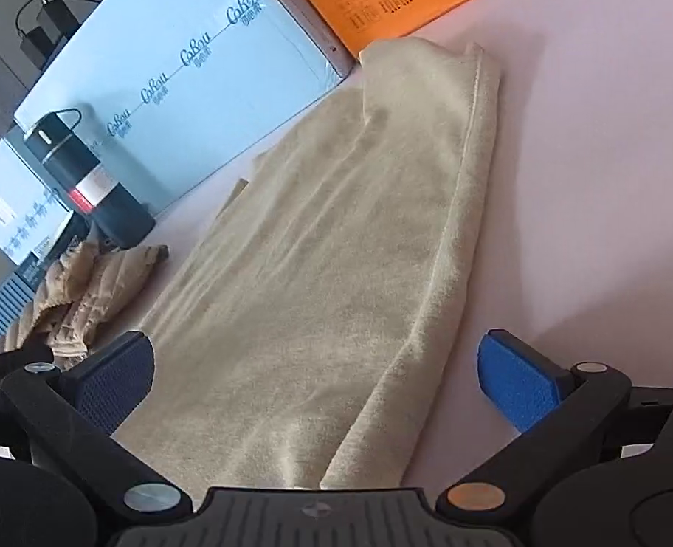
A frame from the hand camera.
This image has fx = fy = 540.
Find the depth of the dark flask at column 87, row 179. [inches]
27.5 inches.
